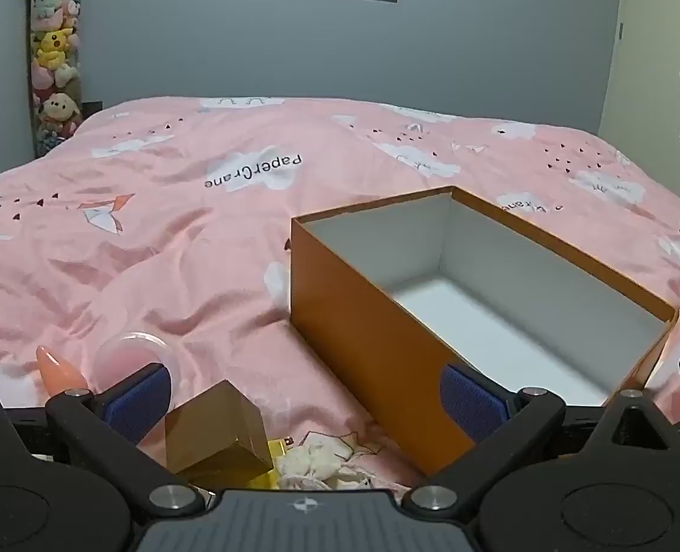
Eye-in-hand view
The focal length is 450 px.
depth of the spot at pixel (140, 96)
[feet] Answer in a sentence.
Looking through the camera, the spot at pixel (140, 96) is about 6.7 feet away.

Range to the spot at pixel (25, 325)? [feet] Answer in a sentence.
From where the picture was taken, the spot at pixel (25, 325) is about 1.0 feet away.

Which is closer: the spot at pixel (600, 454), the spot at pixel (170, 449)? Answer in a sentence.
The spot at pixel (600, 454) and the spot at pixel (170, 449) differ in depth, and the closer of them is the spot at pixel (600, 454).

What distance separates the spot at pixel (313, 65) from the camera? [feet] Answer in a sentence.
In this image, the depth of the spot at pixel (313, 65) is roughly 6.9 feet.

